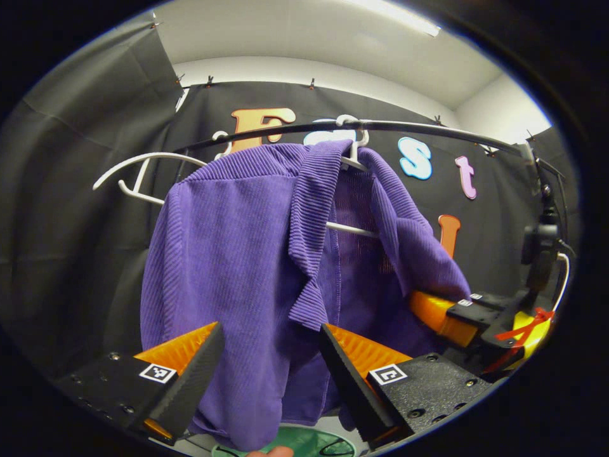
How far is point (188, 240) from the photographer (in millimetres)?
144

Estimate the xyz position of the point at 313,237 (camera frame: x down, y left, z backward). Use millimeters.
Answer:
(9, -8, -180)

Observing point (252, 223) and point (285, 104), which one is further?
point (285, 104)

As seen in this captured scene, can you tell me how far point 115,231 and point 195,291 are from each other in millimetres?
582

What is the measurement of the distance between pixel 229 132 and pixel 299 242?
75.8 centimetres

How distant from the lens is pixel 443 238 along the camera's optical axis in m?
0.705

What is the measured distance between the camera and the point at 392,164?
0.732 metres

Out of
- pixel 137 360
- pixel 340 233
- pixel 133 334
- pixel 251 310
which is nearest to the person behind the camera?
pixel 137 360

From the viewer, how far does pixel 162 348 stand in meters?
0.079

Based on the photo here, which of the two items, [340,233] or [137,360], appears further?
[340,233]

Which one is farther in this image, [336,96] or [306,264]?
[336,96]

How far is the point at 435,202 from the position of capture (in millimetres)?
722

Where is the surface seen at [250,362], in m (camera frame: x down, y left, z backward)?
(0.136, 0.043, -0.138)

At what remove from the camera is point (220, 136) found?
1.051 ft

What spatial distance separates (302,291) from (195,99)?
1.132 m

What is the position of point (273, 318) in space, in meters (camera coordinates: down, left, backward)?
(0.090, 0.025, -0.160)

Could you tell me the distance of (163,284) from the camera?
12.3 cm

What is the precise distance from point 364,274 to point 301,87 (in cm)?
102.3

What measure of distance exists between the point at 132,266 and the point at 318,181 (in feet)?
2.321

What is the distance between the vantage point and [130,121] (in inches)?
16.21

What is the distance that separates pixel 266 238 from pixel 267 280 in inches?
1.56

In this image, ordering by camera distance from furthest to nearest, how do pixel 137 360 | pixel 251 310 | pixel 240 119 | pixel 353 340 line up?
1. pixel 240 119
2. pixel 251 310
3. pixel 353 340
4. pixel 137 360

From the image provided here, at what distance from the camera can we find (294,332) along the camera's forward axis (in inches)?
6.84
